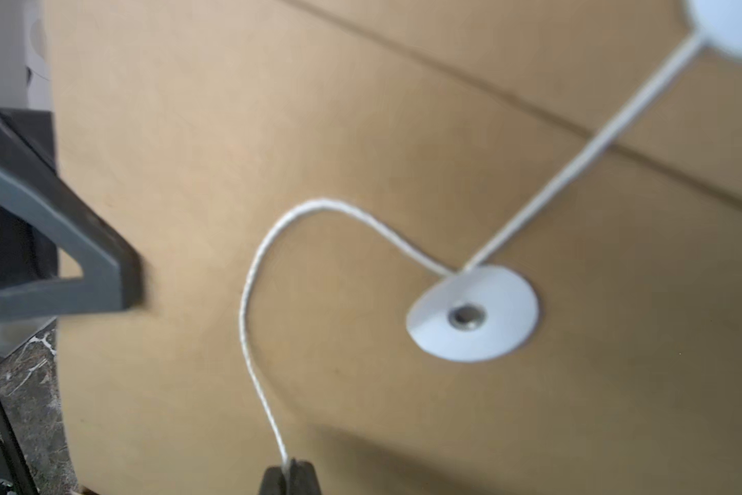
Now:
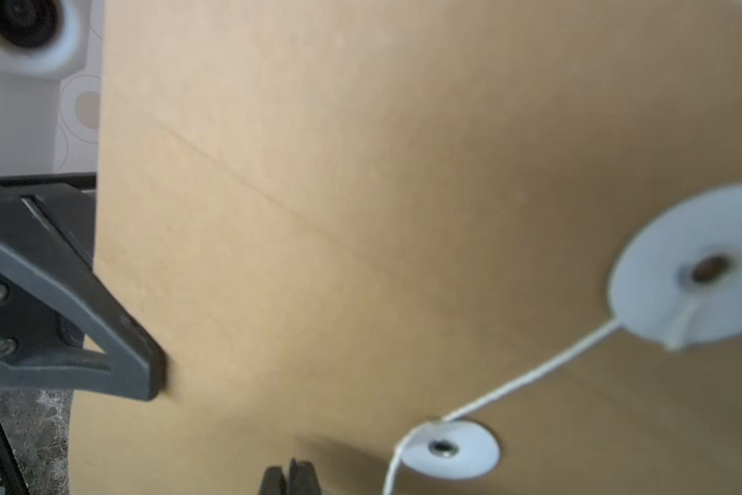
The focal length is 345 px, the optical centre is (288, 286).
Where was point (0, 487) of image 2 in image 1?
[11, 492]
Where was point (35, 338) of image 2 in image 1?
[7, 268]
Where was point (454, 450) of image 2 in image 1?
[480, 318]
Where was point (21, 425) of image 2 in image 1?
[33, 430]
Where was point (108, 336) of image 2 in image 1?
[72, 235]
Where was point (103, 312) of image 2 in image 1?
[64, 211]
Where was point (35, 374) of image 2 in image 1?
[5, 301]
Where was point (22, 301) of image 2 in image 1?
out of view
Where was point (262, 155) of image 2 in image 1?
out of view
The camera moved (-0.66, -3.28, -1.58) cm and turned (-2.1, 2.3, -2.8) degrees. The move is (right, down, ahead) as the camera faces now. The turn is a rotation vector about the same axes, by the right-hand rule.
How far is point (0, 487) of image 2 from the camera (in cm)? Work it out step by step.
In image 1: (11, 492)
Lens distortion: small, but non-square pixels can throw off triangulation
Depth ≈ 44.6 cm
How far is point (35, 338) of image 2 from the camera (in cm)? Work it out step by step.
In image 1: (7, 268)
Lens distortion: small
With the camera's turn undone = (7, 268) rotated by (2.1, -2.3, 2.8) degrees = (-16, 240)
Disparity in y = 240 - 338 = -98 px
Pixels from centre = 240 - 286 = -46 px
Depth = (focal length · move down - pixels from centre · move ahead) / disparity = (345 · (-3.28) - (-46) · (-1.58)) / (-98) = (-1131.6 - 72.68) / (-98) = -1204.28 / (-98) = 12.3 cm
